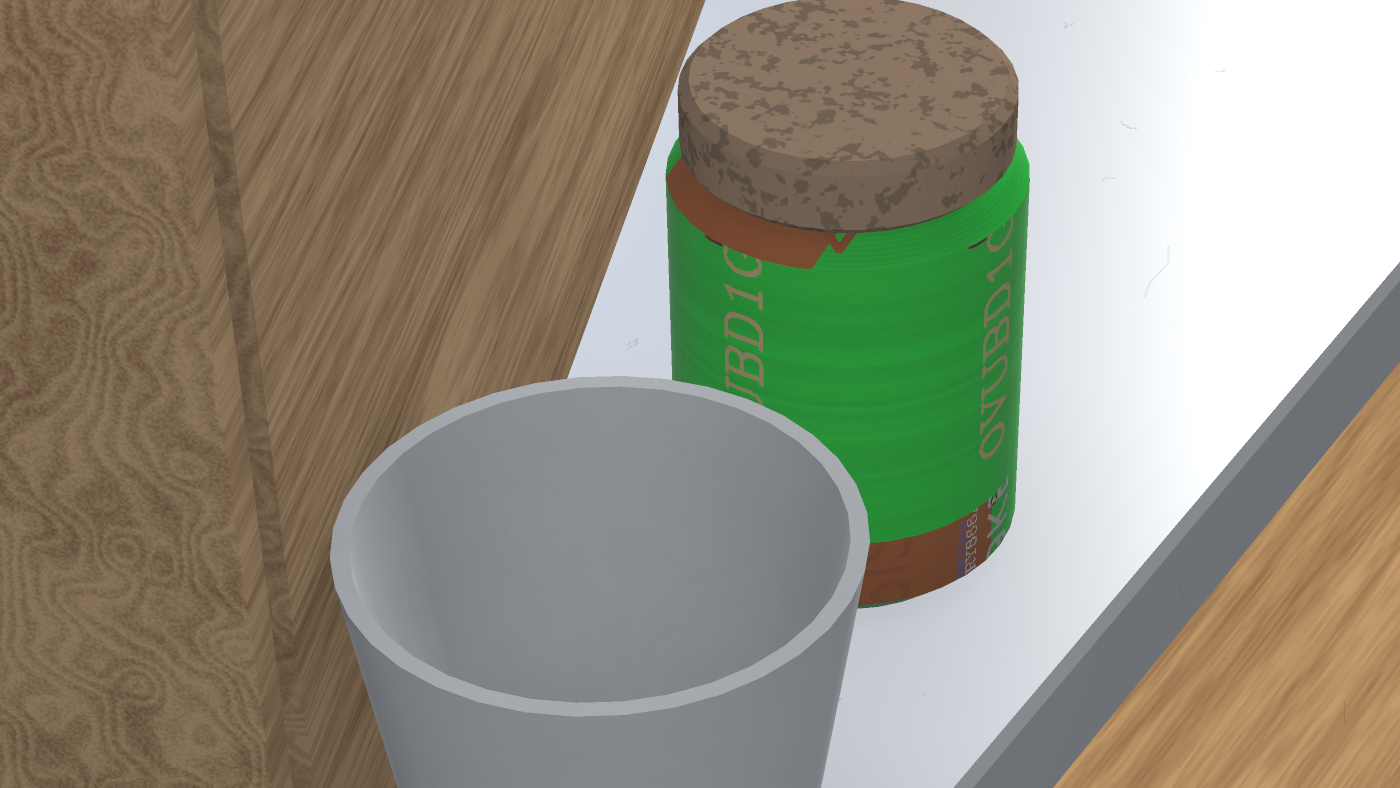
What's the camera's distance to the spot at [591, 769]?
Approximately 19.3 inches.

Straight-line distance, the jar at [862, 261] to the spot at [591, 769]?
Approximately 5.0 inches.

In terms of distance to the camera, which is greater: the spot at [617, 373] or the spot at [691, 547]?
The spot at [617, 373].

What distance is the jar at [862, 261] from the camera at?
Approximately 22.8 inches.

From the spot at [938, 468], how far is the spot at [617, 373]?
Approximately 4.2 inches.

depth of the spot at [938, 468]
Approximately 24.0 inches.

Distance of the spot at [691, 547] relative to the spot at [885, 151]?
Approximately 3.0 inches.

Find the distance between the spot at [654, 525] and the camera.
Approximately 22.0 inches.

